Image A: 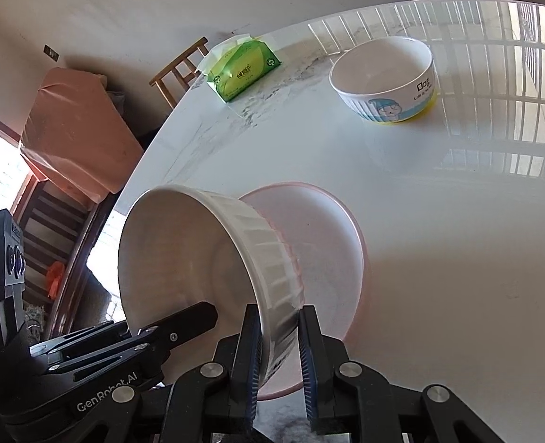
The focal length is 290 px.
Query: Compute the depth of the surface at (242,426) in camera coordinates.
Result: 6.1 centimeters
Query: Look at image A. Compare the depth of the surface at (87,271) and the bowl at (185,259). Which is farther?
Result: The surface at (87,271)
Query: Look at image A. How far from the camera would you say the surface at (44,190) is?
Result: 213.7 centimeters
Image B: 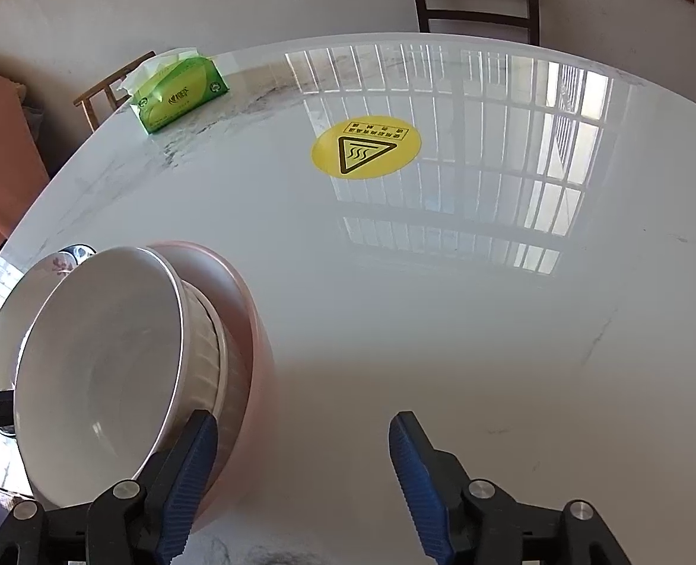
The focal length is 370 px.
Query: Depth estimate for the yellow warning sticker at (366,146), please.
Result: 30.8 centimeters
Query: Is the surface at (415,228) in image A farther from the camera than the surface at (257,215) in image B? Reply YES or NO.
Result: NO
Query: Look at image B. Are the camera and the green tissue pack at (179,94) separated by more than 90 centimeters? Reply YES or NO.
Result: NO
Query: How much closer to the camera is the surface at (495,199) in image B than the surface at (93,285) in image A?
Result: 176.4 centimeters
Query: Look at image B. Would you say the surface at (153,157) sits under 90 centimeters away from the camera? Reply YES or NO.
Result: YES
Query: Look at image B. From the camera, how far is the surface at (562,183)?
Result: 24.7 centimeters
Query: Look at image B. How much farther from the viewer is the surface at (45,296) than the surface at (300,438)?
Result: 9.4 centimeters
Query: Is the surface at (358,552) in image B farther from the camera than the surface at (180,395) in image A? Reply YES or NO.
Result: YES
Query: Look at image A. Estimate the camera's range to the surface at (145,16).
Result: 124.2 centimeters
